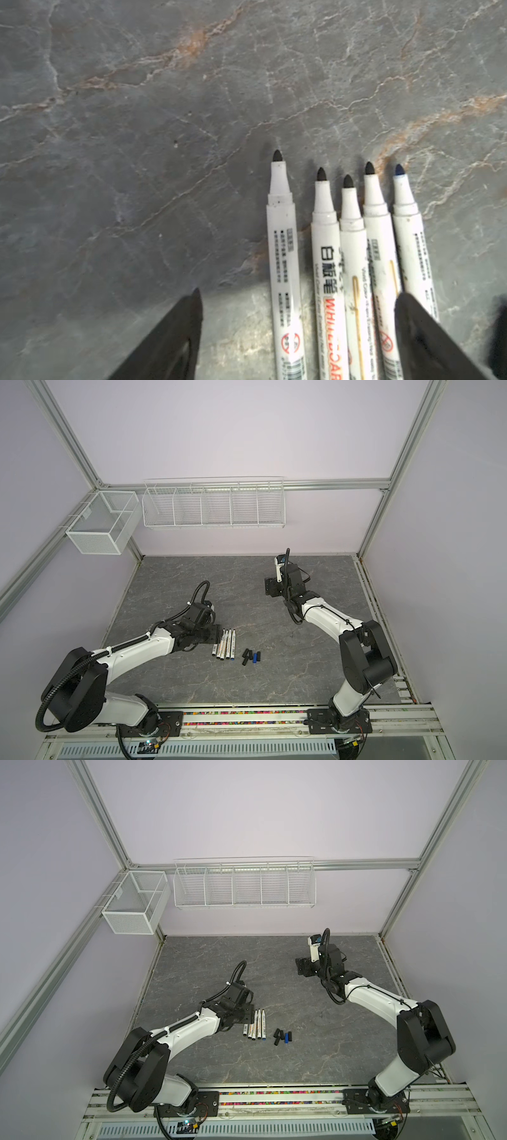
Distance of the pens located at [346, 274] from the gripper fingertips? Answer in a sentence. The pens located at [346, 274] sits 2.3 inches from the gripper's fingertips.
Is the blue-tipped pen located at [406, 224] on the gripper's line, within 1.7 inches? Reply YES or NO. NO
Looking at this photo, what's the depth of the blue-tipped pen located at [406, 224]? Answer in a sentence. The range from the camera to the blue-tipped pen located at [406, 224] is 5.7 inches.
